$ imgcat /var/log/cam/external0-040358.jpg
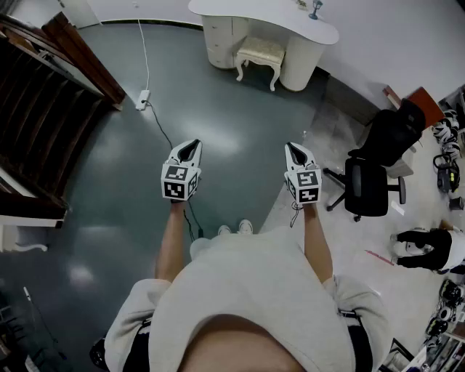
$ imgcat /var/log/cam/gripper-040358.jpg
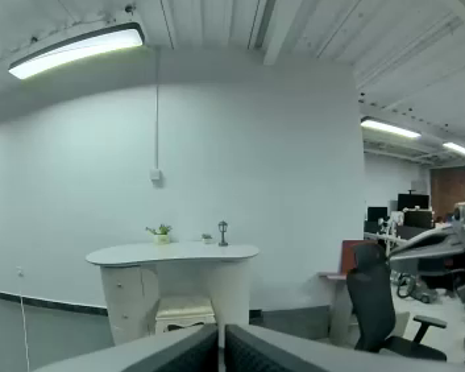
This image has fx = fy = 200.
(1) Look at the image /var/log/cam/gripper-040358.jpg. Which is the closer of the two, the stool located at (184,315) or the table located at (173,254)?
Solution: the stool
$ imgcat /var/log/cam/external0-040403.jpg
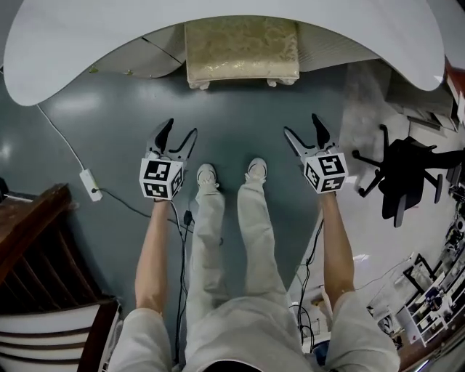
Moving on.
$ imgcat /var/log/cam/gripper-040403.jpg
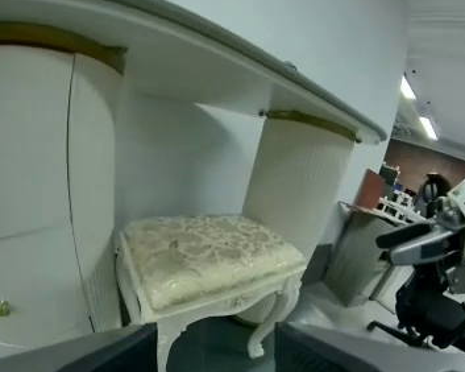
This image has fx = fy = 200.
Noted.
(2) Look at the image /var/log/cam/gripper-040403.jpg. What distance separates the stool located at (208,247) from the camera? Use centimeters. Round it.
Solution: around 36 cm
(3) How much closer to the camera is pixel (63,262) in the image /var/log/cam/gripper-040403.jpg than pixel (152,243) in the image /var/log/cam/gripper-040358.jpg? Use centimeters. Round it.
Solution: 141 cm
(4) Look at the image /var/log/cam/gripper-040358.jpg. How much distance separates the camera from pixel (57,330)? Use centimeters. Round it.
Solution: around 115 cm
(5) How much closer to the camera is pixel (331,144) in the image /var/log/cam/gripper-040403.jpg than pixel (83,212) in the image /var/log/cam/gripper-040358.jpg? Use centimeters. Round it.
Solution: 112 cm
